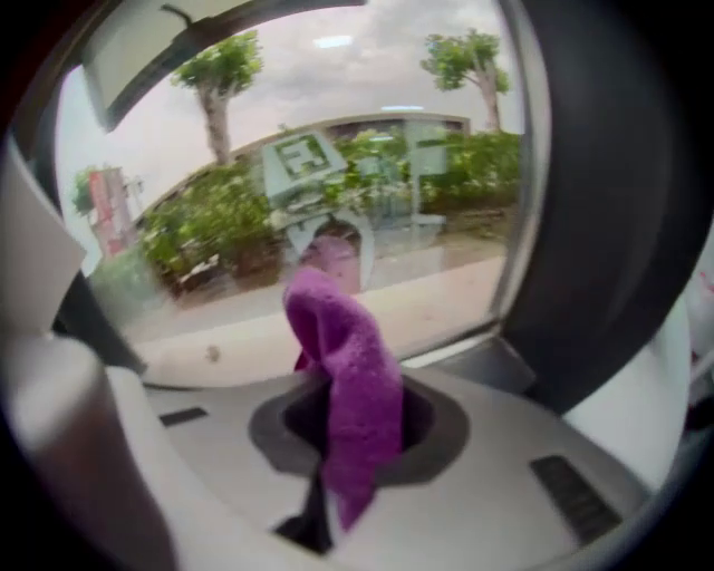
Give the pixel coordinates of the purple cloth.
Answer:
[339, 357]

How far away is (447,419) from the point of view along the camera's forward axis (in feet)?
0.158
